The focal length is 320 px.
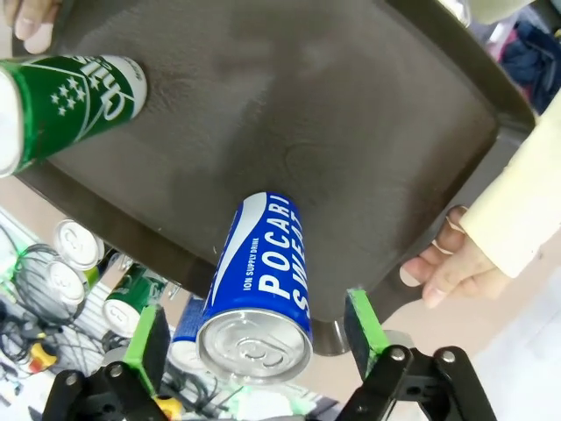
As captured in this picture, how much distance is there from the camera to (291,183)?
0.239 meters

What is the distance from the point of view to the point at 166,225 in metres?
0.254

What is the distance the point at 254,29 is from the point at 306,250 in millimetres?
176

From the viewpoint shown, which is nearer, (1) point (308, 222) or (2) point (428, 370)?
(2) point (428, 370)

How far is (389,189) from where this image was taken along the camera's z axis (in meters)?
0.240

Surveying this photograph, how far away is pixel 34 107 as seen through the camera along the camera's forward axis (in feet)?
0.296

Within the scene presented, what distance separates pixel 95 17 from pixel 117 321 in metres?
0.290

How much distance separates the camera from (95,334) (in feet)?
2.261

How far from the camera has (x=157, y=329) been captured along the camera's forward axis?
0.380ft

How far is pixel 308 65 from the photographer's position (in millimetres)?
201

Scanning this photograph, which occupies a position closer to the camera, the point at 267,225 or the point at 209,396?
the point at 267,225

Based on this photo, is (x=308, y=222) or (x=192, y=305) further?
(x=192, y=305)

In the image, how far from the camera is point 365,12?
0.183 meters

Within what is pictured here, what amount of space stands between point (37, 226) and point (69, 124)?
0.425 metres

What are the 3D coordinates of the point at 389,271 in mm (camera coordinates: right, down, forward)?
(98, 48, 273)

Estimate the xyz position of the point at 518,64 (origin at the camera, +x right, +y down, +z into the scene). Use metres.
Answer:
(0.827, -0.533, 0.792)

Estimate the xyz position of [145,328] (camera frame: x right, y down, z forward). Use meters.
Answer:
(-0.052, 0.042, 0.109)

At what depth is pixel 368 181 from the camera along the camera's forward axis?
238 mm

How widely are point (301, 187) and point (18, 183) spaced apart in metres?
0.459

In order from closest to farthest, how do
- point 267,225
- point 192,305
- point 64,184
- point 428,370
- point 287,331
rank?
point 428,370
point 287,331
point 267,225
point 64,184
point 192,305

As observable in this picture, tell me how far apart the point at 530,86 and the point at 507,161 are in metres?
1.016

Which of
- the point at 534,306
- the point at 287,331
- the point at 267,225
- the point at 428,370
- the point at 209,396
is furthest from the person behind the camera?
the point at 534,306

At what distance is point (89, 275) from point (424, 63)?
0.359m
